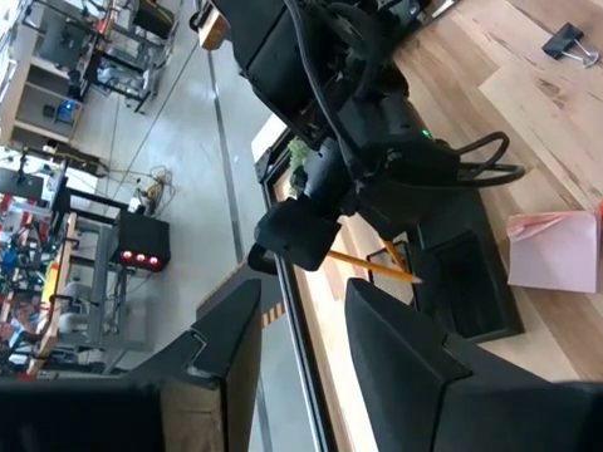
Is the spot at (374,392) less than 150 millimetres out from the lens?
Yep
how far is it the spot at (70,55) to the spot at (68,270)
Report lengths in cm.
310.2 centimetres
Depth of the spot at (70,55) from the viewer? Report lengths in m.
4.918 metres
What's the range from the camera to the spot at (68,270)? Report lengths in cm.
336.4 centimetres
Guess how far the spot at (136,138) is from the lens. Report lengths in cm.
550.1 centimetres
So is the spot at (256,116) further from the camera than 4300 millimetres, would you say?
Nope
